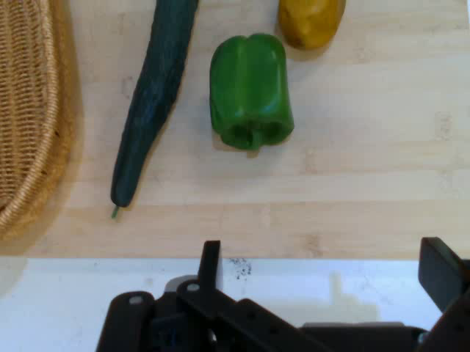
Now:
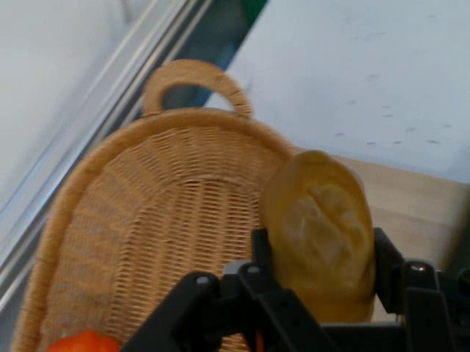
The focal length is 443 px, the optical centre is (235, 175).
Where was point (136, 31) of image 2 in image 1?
out of view
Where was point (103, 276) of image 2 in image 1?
out of view
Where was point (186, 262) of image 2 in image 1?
out of view
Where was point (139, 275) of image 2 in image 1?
out of view
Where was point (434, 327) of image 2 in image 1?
on the gripper
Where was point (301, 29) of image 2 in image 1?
out of view
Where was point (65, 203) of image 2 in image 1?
out of view
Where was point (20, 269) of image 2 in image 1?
out of view
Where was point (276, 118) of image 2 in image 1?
out of view
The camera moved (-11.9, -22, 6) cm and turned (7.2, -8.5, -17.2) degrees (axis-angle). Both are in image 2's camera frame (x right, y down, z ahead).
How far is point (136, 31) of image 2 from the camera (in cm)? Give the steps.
Same point in image 1: out of view, so can't triangulate
Estimated depth ≈ 61.7 cm
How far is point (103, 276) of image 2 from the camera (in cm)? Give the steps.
Same point in image 1: out of view, so can't triangulate
Estimated depth ≈ 44.3 cm
